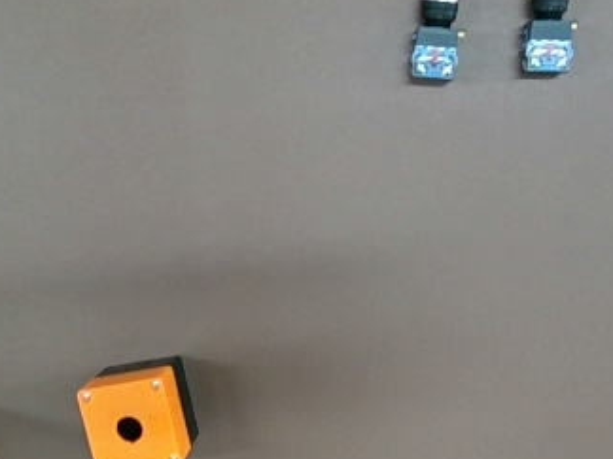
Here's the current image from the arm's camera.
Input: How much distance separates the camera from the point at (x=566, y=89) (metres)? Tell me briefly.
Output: The depth is 0.590 metres.
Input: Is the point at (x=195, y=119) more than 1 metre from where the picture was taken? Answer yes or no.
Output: no
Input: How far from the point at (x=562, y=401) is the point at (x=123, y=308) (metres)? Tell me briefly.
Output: That's roughly 0.395 metres.
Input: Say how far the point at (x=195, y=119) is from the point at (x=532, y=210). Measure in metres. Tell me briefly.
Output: Estimated: 0.292 metres.
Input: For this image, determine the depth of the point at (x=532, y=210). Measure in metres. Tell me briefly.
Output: Estimated at 0.606 metres.
